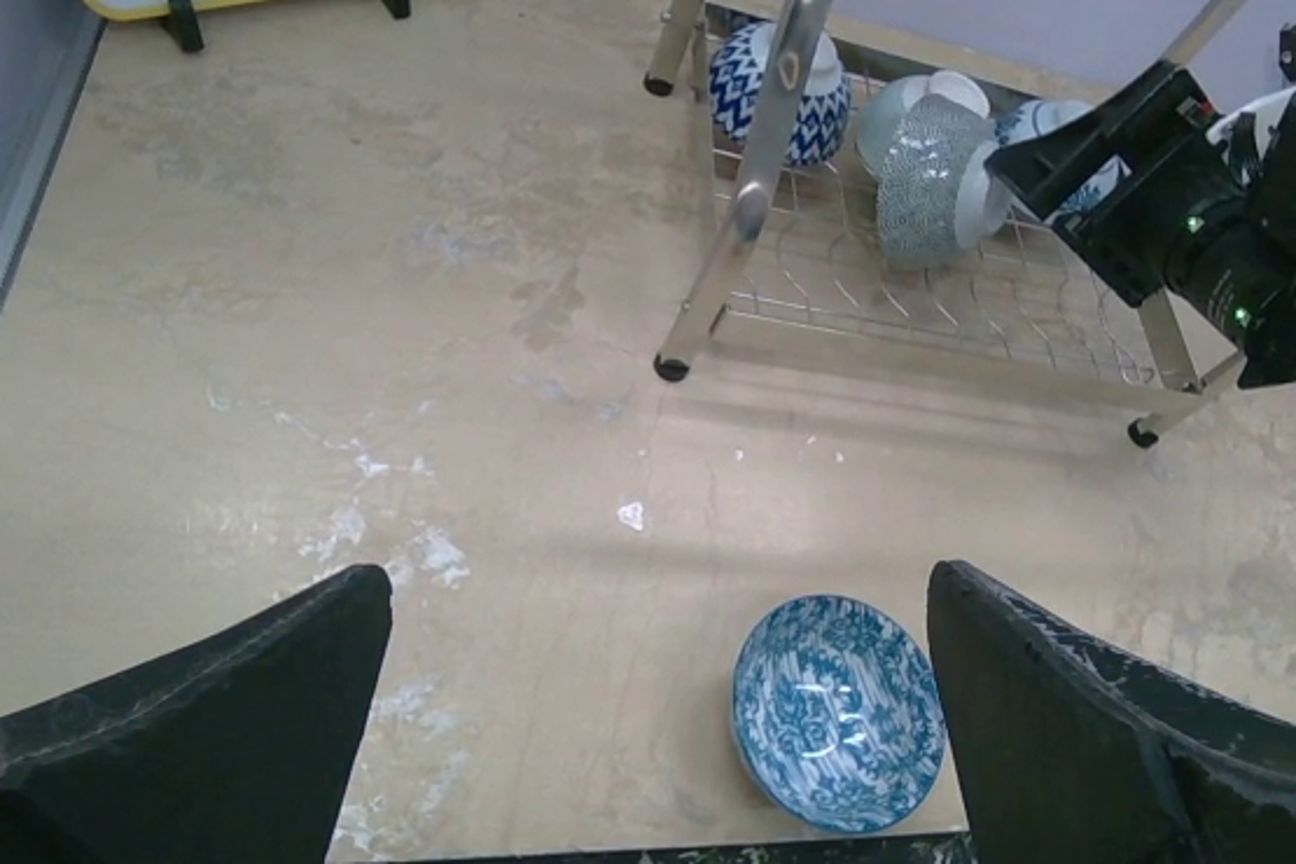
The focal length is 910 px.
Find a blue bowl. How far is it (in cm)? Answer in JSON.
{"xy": [839, 722], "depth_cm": 50.0}
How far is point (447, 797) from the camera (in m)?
0.43
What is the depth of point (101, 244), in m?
0.51
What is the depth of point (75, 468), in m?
0.45
